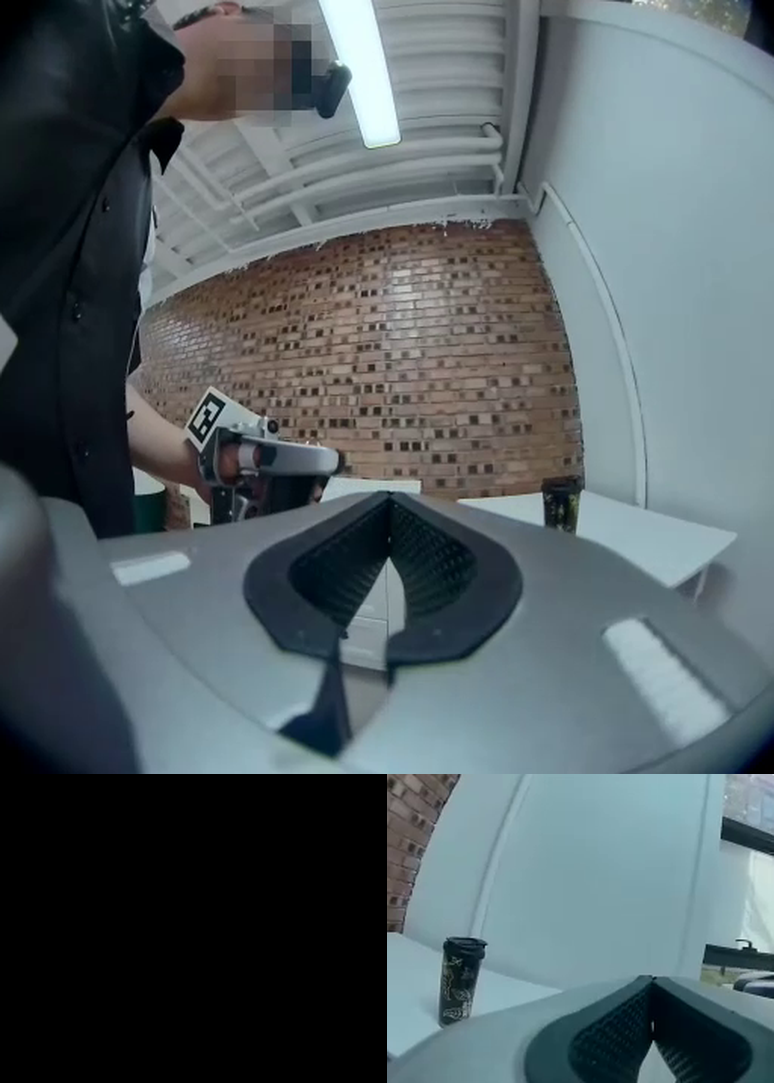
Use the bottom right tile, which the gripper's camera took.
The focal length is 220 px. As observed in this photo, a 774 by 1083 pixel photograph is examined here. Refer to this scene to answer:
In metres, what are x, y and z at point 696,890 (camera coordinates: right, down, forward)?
(0.506, -0.157, 0.888)

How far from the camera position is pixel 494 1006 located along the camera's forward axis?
664 mm

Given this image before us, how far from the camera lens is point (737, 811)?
116.1 centimetres

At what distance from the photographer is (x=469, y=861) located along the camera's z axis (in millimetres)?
979

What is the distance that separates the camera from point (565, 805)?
932 millimetres

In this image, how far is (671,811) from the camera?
0.888 meters

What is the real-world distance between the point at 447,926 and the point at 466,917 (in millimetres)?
107

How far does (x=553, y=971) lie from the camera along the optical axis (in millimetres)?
971

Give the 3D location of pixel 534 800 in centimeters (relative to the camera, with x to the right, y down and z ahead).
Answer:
(-24.0, -57.5, 94.3)

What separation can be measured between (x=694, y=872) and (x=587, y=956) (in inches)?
23.76

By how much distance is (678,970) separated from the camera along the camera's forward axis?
922mm

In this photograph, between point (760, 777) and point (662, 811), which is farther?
point (760, 777)

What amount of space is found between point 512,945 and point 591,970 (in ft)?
1.116

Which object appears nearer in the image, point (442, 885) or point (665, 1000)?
point (665, 1000)

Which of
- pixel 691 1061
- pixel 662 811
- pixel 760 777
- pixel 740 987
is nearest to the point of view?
pixel 691 1061

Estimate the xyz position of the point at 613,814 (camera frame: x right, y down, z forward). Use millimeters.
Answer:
(129, -511, 914)

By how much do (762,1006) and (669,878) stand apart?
3.054 feet

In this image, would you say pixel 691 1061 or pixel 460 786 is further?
pixel 460 786

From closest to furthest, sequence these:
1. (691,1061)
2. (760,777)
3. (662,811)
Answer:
(691,1061) → (662,811) → (760,777)

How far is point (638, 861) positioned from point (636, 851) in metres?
0.048

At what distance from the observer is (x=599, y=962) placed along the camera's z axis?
0.953 meters

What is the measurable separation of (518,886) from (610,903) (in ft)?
1.299

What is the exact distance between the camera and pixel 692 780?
0.865 m
